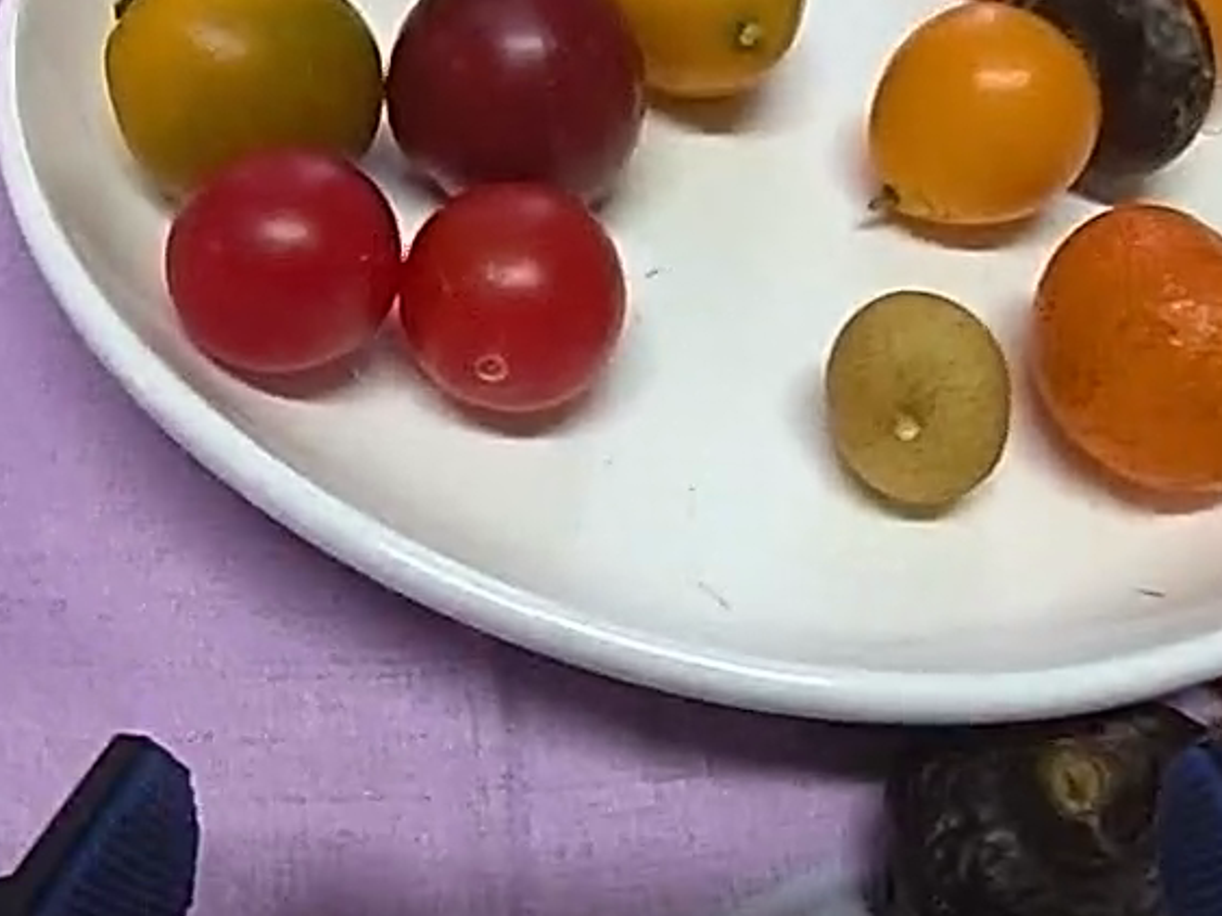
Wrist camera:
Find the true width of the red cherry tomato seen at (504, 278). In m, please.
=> 0.029 m
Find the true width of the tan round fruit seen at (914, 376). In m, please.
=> 0.024 m
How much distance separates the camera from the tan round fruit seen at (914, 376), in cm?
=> 17.0 cm
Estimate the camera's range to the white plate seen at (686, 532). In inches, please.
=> 6.9 in
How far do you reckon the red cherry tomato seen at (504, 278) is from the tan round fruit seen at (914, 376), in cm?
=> 5.4 cm
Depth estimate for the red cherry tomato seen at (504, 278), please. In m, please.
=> 0.165 m
